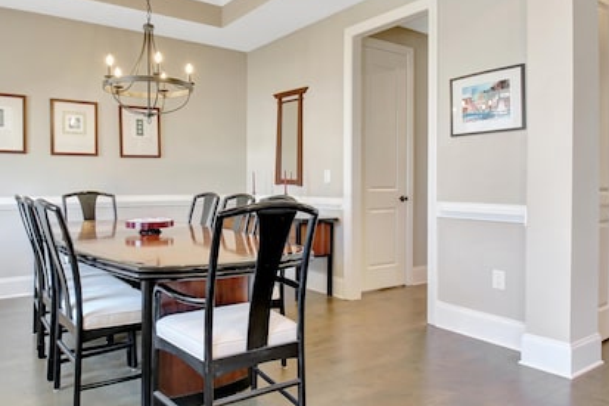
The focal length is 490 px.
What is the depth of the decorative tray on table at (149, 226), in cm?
305.1
